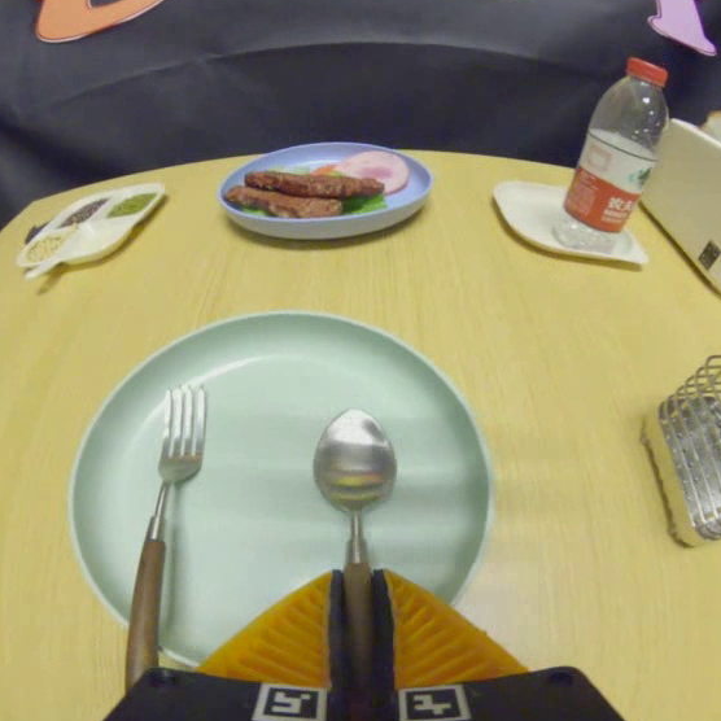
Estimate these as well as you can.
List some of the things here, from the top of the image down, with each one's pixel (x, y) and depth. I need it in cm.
1. plastic water bottle: [617, 157], 22.0 cm
2. pink ham slice: [385, 167], 38.0 cm
3. blue oval plate: [403, 204], 30.6 cm
4. white divided sauce dish: [94, 239], 32.7 cm
5. fork with brown handle: [180, 458], 20.2 cm
6. light green plate: [254, 525], 18.7 cm

